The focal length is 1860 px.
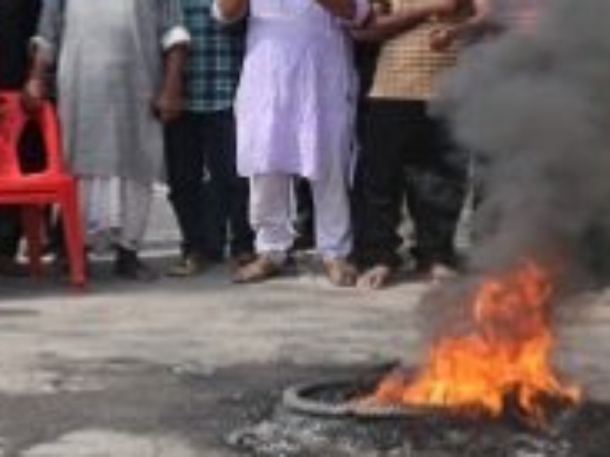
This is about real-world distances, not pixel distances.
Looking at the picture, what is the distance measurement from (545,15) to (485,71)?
28cm

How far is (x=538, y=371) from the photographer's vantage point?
568 cm

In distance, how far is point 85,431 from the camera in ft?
18.2

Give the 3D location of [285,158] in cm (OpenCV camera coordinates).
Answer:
(-9, -31, 831)

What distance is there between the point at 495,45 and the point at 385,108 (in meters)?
2.17

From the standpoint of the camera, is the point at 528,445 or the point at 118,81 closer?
the point at 528,445

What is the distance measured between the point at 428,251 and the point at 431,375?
295 centimetres

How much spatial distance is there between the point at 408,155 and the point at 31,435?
329cm

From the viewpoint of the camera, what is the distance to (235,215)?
8874 mm

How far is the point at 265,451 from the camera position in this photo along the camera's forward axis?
532cm

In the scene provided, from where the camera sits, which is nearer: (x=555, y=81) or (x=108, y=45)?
(x=555, y=81)

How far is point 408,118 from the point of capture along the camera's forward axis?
8.31m

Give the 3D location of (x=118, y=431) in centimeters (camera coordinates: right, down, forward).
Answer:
(-56, 60, 557)

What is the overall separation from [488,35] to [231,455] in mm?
2291

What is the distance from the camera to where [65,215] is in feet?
26.9

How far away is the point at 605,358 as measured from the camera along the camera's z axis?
6.80 meters

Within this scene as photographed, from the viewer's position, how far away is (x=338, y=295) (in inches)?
320

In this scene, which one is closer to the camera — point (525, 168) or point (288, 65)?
point (525, 168)

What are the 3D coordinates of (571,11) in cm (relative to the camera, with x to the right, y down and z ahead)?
(85, -69, 590)

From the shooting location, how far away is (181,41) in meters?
8.35

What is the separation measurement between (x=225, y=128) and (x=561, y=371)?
2.77 m
